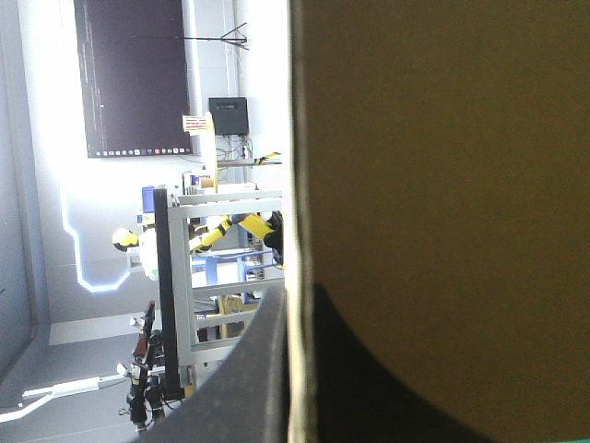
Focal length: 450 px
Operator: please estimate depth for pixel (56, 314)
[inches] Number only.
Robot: 251.9
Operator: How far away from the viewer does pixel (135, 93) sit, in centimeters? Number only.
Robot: 603.9
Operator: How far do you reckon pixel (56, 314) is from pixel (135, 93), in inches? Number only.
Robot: 127.9
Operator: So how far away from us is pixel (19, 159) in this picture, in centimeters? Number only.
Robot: 578.5
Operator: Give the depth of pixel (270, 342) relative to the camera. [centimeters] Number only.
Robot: 8.7
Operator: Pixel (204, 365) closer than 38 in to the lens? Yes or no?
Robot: No
